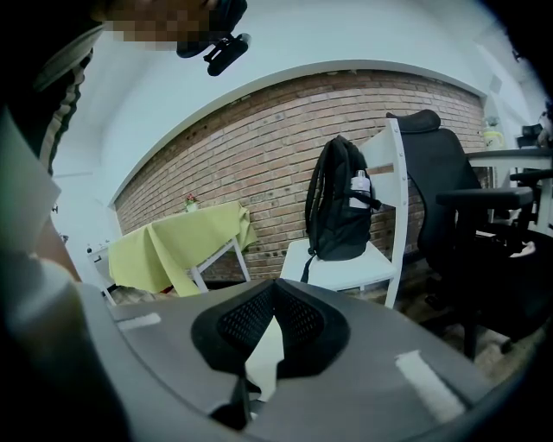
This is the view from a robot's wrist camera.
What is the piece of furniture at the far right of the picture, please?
A black office chair
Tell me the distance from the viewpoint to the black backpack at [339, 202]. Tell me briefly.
Roughly 451 millimeters.
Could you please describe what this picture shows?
A wide-angle view over a grey surface shows a room with a black bag on a white chair, a black office chair on the right, and a table with a yellow-green cloth on the left, in front of a brick wall.
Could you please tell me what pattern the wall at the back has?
It has rows of reddish-brown bricks with lighter mortar lines between them.
